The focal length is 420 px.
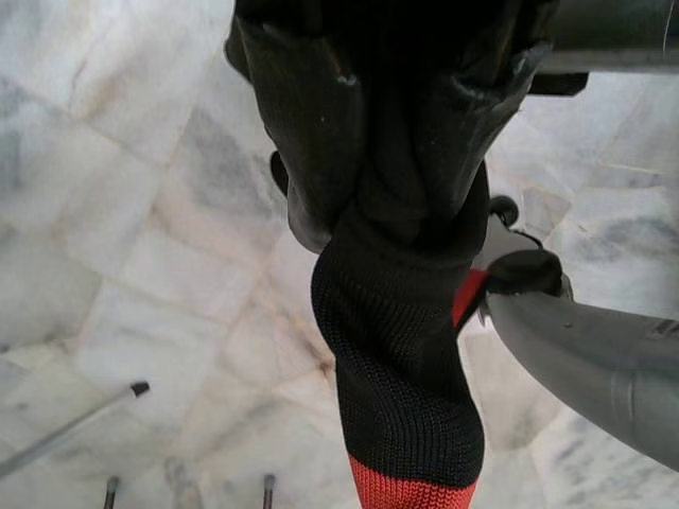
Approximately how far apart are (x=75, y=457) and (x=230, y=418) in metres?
0.41

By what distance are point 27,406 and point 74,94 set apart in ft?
2.34

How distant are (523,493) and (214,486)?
76.9cm

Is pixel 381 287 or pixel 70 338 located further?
pixel 70 338

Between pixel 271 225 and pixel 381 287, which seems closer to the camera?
pixel 381 287

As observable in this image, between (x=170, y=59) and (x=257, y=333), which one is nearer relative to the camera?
(x=170, y=59)

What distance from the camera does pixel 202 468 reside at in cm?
102.5

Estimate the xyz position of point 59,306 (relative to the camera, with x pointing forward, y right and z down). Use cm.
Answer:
(87.4, -58.4, 8.9)

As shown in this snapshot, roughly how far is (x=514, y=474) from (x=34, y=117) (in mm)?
1267

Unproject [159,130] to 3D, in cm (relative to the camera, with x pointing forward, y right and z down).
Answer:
(74.1, -31.8, -23.6)

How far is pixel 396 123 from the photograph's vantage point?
0.06 meters

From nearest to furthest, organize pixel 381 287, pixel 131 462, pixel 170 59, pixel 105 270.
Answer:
pixel 381 287 → pixel 170 59 → pixel 105 270 → pixel 131 462

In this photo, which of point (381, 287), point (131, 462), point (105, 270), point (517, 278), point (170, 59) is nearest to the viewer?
point (381, 287)

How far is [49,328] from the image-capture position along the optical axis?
0.89 m

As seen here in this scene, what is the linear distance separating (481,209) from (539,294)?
0.36 metres

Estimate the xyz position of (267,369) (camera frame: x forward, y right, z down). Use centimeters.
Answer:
(91.6, -15.5, 22.9)

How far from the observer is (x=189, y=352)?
0.90 meters

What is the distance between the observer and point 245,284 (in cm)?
84.2

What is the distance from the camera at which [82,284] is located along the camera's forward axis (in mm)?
853

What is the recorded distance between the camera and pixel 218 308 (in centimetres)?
86.2

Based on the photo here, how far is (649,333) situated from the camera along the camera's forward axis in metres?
0.28

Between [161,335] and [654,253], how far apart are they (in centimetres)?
99.2

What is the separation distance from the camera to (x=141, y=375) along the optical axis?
36.51 inches
